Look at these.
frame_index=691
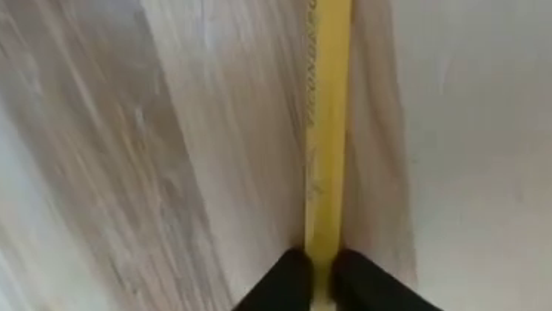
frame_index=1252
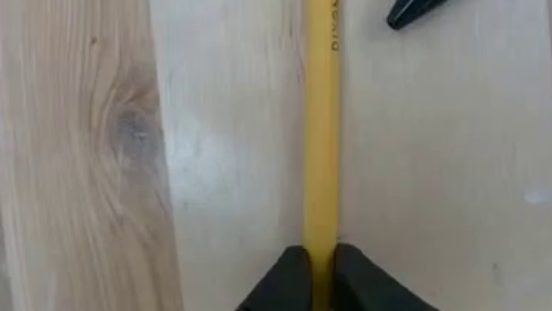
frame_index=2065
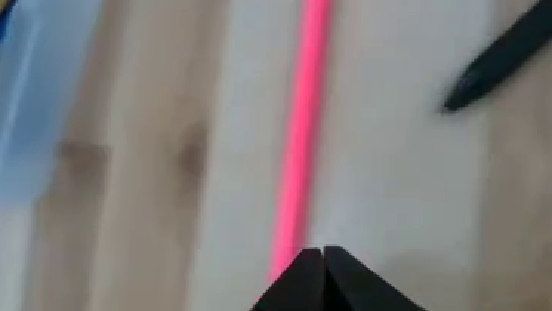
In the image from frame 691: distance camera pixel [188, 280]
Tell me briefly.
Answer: Looks like 106 mm.
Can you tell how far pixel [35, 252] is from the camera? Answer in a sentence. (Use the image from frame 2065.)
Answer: Its depth is about 188 mm.
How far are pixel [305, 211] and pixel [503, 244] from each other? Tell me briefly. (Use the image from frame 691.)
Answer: Straight line: 42 mm.
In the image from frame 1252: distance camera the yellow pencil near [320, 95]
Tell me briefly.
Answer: Estimated at 89 mm.
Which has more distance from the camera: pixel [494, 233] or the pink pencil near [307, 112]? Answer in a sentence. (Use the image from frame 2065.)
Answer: The pink pencil near [307, 112] is deeper.
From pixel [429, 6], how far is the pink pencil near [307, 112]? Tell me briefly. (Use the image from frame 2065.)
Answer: Around 49 mm, point to point.
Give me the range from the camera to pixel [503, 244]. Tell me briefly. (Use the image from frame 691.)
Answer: Maybe 96 mm.
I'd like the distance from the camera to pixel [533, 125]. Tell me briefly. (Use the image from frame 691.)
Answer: Approximately 87 mm.
